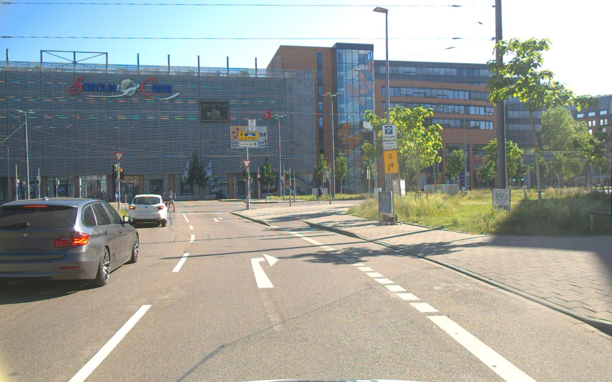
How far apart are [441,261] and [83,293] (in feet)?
22.9

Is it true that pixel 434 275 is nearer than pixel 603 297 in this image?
No

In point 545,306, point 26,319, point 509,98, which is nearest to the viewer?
point 26,319

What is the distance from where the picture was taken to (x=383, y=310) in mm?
6619

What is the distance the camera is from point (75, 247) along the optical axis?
7.27 meters

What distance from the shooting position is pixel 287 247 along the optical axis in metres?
14.2

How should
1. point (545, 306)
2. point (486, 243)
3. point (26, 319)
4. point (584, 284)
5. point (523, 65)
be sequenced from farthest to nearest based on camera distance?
1. point (523, 65)
2. point (486, 243)
3. point (584, 284)
4. point (545, 306)
5. point (26, 319)

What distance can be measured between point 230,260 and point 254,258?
557mm

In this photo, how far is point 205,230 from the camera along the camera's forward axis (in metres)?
20.7

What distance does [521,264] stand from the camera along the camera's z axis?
994cm

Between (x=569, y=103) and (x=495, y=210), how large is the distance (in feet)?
14.4

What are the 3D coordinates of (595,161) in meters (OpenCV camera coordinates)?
(26.79, -2.37, 48.50)

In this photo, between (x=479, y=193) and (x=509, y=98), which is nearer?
(x=509, y=98)

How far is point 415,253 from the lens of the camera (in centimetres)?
1238

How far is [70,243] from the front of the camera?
7.27m

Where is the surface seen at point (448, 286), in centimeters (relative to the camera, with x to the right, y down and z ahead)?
(218, 148, 814)

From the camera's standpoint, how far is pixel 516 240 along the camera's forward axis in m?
13.2

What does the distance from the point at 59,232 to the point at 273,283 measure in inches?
130

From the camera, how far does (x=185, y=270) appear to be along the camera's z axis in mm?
10121

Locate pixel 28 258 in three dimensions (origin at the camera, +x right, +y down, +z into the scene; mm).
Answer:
(-3661, 867, 6666)

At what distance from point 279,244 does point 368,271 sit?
5628 millimetres

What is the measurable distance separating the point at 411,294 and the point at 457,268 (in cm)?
288

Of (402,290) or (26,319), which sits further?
(402,290)
